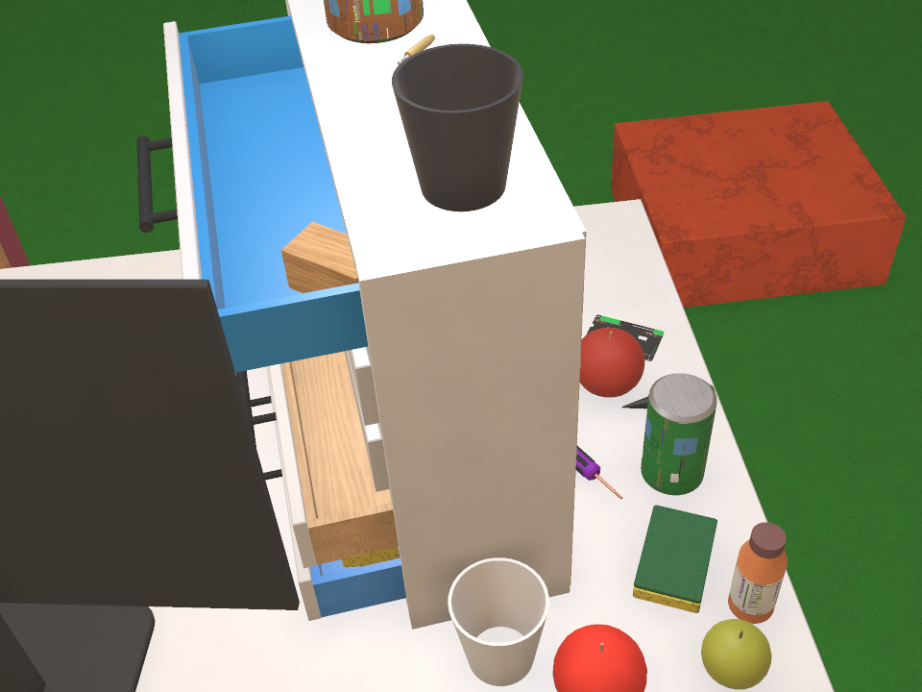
> Which one is more in the foreground, the bottle at 759,574 or the cup at 463,139? Tell me briefly.
The cup.
> What distance is the plug at 418,47 from the camera at? I need it in m. Roughly is fine. Answer in a sentence.
It's 0.91 m away.
> Depth estimate for the sponge at 675,558, please. I need it in m. Roughly is fine. Answer in a sentence.
It's roughly 1.03 m from the lens.
> How far is the spot at pixel 123,529 from me, looking through this camera? I need it in m. Roughly is fine. Tell me briefly.
0.80 m.
> Which one's further back, the spot at pixel 868,49 or the spot at pixel 208,490? Answer in a sentence.
It's the spot at pixel 868,49.
> Which is nearest the camera out of the spot at pixel 857,160 and the spot at pixel 672,599? Answer in a sentence.
Pretty sure it's the spot at pixel 672,599.
> Tell me how far into the scene the spot at pixel 868,291 sits, measured from the camera. I need it in m. Roughly is fine. Tell me briefly.
2.50 m, roughly.
> How far does the spot at pixel 469,652 lie from the point of view of this shot? I need it in m. Roughly is fine. Answer in a sentence.
The depth is 0.94 m.
